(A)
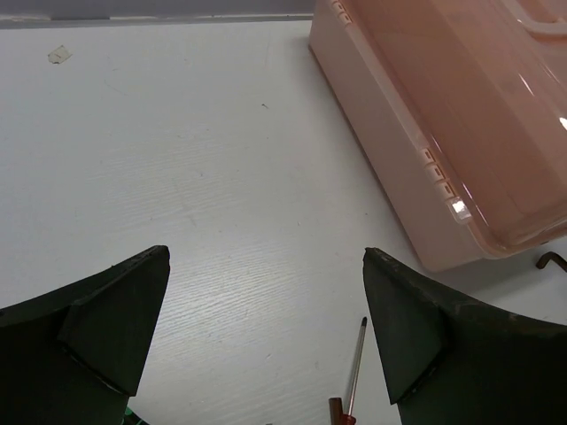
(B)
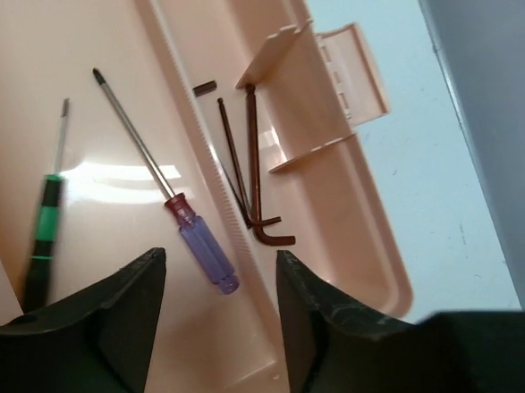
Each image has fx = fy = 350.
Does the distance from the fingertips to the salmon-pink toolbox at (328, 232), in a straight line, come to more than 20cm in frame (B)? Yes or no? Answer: Yes
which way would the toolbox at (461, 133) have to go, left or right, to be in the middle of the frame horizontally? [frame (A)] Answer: left
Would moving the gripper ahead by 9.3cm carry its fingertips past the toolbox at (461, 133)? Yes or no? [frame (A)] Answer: No
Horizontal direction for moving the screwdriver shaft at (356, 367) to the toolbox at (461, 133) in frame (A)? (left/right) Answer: right
